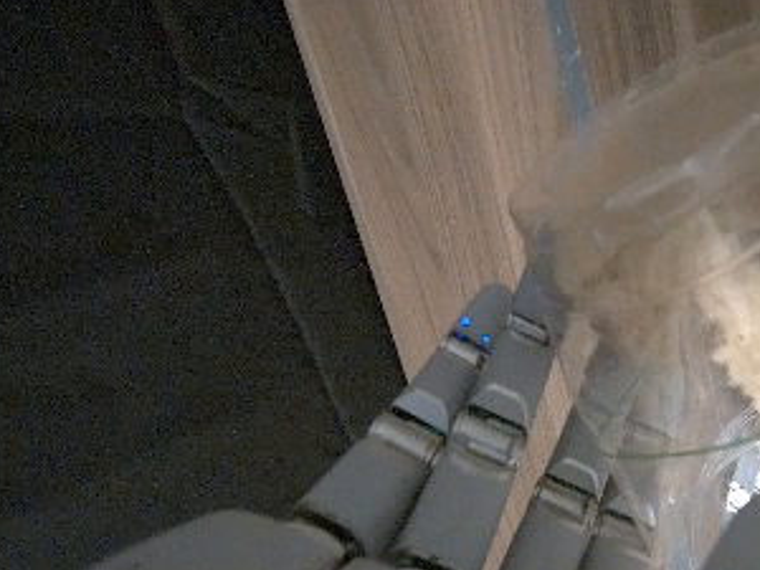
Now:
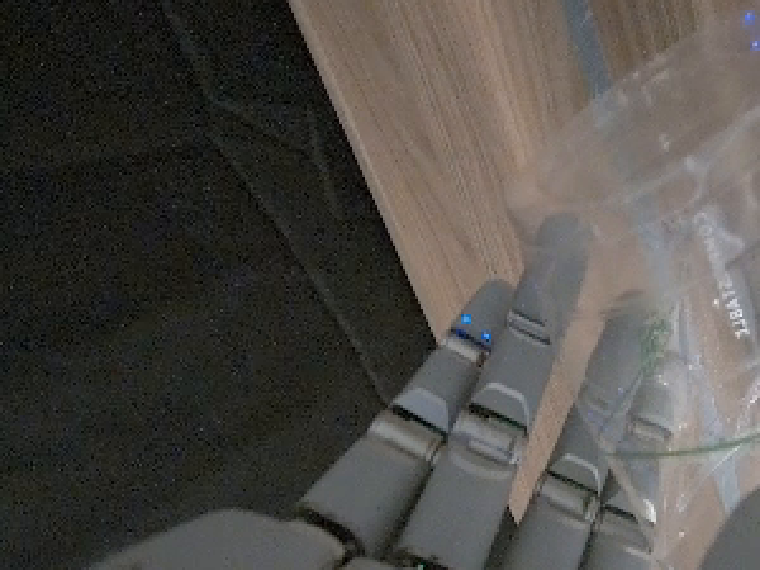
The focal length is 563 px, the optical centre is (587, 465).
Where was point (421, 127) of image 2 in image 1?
[403, 135]
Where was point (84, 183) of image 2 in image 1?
[28, 139]
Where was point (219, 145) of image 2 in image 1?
[186, 122]
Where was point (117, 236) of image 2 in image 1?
[58, 199]
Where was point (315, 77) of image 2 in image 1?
[300, 69]
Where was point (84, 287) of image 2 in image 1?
[12, 247]
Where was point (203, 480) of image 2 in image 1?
[121, 466]
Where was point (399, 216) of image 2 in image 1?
[371, 220]
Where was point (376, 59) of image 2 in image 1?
[363, 61]
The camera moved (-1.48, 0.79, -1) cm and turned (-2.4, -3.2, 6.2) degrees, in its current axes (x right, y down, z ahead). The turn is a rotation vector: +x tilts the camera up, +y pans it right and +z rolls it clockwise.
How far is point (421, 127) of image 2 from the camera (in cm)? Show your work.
Match in image 1: (403, 135)
Lens distortion: small, but non-square pixels can throw off triangulation
Depth ≈ 48.3 cm
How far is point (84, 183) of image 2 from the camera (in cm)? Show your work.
Match in image 1: (28, 139)
Lens distortion: small, but non-square pixels can throw off triangulation
Depth ≈ 38.7 cm
